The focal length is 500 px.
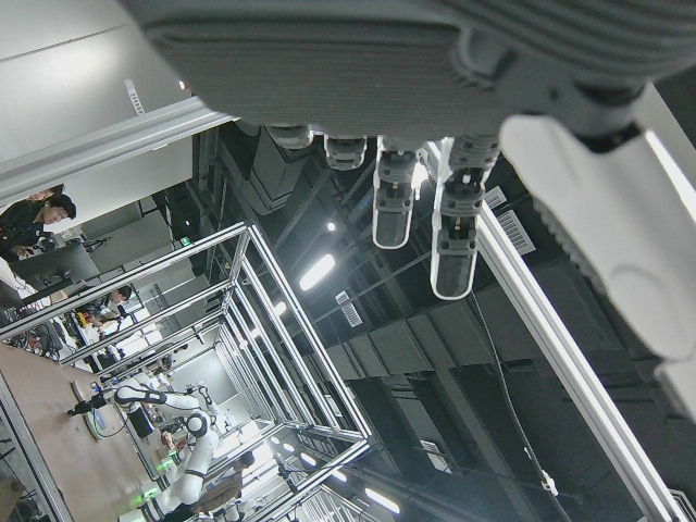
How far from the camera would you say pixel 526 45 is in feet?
0.225

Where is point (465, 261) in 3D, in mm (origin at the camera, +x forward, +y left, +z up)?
(222, -51, -1)

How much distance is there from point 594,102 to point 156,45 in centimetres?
6.9

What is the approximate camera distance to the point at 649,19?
64mm

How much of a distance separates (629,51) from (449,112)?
30 millimetres

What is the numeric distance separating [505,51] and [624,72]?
0.017m

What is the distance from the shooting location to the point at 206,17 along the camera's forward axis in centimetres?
7.6

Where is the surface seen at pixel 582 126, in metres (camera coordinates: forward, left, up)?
(0.080, -0.037, 0.021)

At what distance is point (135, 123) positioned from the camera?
1.831 ft

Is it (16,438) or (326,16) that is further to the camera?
(16,438)

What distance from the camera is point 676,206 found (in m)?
0.082

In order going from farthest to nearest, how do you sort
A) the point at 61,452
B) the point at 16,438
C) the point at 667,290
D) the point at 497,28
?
the point at 61,452, the point at 16,438, the point at 667,290, the point at 497,28

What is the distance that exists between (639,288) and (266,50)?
7.8 cm

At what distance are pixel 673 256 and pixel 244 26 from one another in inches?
3.14

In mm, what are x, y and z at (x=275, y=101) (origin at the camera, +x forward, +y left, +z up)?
(92, 14, 29)

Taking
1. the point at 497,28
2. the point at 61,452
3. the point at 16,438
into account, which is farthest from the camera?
the point at 61,452

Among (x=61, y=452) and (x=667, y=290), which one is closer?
(x=667, y=290)

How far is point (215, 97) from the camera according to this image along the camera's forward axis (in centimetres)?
9.2

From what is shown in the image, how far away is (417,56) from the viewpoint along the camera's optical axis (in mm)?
77

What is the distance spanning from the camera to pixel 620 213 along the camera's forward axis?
86 mm

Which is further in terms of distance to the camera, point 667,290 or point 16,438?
point 16,438

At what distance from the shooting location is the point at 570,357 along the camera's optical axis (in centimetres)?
81.3

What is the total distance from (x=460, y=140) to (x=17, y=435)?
7.426 feet
